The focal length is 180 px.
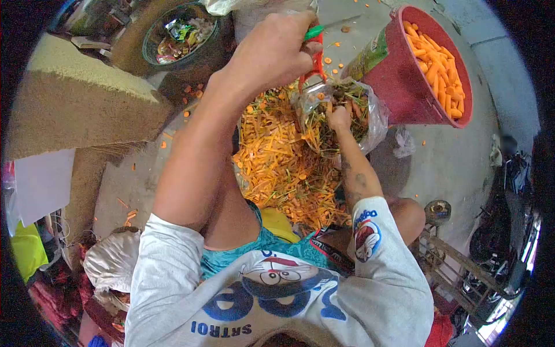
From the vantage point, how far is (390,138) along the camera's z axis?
2.663 feet

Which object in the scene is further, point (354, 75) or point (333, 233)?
point (354, 75)

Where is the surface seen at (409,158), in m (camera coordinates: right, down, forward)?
(0.822, -0.109, 0.855)

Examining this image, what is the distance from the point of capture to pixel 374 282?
19.7 centimetres

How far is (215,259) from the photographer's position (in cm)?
36.2

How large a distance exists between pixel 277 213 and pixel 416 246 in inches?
47.24

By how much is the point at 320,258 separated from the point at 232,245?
0.243m

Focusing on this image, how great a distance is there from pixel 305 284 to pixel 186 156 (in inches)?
9.29

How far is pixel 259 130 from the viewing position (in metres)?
0.705

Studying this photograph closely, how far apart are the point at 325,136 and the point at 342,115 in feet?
0.454

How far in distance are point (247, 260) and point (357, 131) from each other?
0.593 meters

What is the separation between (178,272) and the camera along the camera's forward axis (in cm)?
18.0

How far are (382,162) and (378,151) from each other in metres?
0.067

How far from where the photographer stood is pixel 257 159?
736mm

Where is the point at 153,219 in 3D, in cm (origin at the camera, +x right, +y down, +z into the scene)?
(-17.5, 6.2, 20.8)

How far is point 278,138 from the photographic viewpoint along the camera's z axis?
0.671m

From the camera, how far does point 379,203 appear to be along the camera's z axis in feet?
0.976

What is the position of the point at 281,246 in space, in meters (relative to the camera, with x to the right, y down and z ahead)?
(0.017, 0.193, 0.465)

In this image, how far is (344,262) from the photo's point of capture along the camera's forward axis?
15.35 inches
